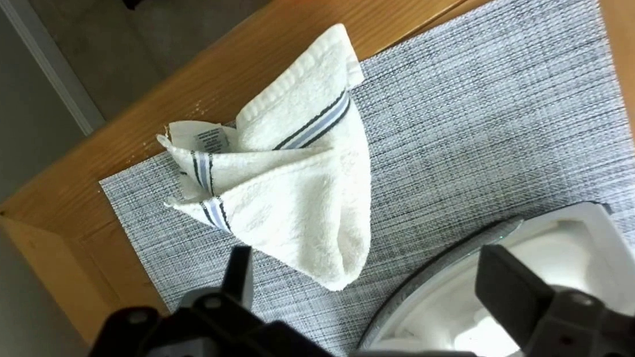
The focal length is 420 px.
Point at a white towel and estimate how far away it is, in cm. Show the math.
Position in the image: (276, 173)
Edge pixels: (180, 168), (368, 155)
Size in the image = sqrt((368 - 180)^2 + (168 - 155)^2) = 188 px
Physical size: about 15.6 cm
Depth = focal length * physical size / size in the image = 420 * 15.6 / 188 = 34.9 cm
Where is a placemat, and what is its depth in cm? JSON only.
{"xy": [487, 99], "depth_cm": 33.4}
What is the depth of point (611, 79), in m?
0.311
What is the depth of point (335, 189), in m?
0.331
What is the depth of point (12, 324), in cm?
68.7
